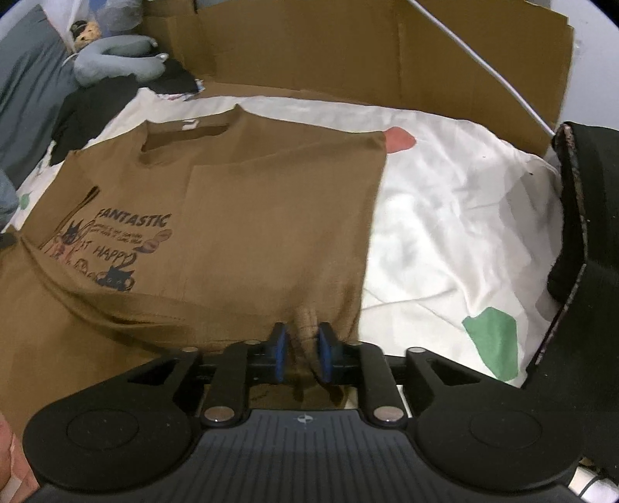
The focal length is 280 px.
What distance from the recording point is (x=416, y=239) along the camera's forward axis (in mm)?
212

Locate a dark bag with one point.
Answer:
(588, 231)

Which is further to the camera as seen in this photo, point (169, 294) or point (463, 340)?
point (169, 294)

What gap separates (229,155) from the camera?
0.983 ft

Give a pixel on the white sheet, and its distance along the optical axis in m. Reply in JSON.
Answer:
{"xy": [444, 231], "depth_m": 0.212}

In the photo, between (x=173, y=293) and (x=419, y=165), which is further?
(x=419, y=165)

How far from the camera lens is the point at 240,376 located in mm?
73

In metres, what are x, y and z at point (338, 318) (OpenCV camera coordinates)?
(0.020, 0.033, 0.176)

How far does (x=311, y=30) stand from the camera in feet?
1.243

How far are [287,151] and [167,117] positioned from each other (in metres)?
0.338

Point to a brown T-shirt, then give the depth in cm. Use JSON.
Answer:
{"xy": [240, 201], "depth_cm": 25.0}

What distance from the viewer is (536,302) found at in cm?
16.1

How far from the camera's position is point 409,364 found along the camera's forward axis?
0.276ft

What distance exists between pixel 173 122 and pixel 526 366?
0.528 meters

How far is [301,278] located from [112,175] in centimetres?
32.8

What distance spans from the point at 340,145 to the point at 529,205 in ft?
0.671

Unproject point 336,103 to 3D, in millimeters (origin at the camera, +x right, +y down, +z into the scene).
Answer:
(46, -244, 390)

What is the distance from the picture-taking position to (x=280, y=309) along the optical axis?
18.5 centimetres

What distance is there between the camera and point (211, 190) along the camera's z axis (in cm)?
26.6

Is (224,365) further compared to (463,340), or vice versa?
(463,340)
